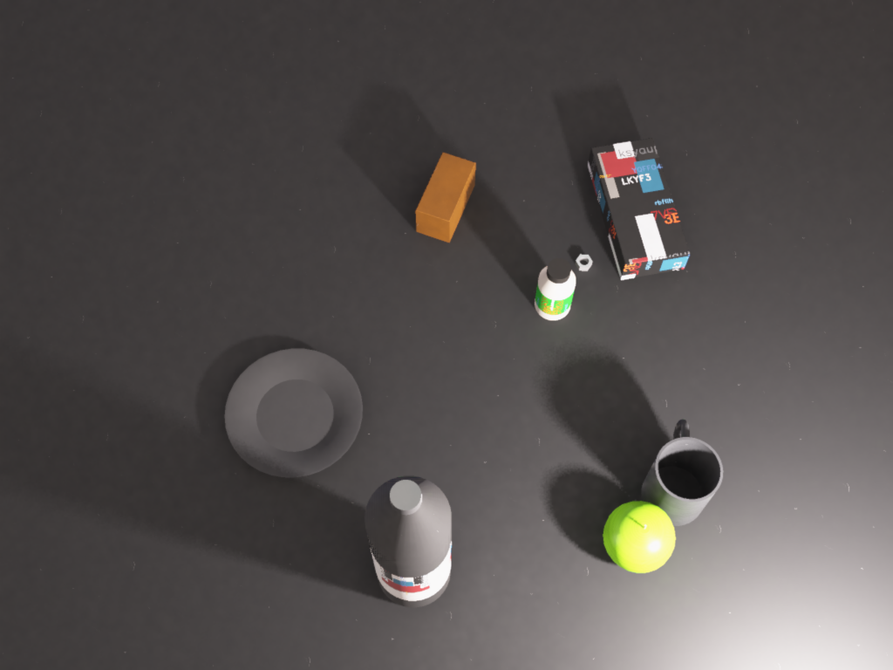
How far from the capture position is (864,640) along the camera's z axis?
132.6cm

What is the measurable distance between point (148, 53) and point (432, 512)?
921 millimetres

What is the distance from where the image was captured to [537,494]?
55.09 inches

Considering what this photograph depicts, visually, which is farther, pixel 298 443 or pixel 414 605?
pixel 298 443

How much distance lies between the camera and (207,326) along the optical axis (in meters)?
1.494

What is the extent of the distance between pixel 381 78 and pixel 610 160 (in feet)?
1.197

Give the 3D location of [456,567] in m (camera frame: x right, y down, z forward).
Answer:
(0.012, 0.278, 1.361)

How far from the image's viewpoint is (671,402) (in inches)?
57.08

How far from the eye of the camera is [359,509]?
1.391 m

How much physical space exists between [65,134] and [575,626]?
0.978 meters

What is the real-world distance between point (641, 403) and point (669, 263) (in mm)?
196

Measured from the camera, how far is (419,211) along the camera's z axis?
1.502 meters

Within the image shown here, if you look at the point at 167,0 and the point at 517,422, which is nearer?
the point at 517,422

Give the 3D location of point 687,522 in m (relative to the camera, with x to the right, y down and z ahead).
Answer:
(0.292, 0.226, 1.375)

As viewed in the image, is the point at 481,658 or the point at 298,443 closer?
the point at 481,658

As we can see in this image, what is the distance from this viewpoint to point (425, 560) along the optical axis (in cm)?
114.4

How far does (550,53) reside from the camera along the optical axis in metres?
1.681
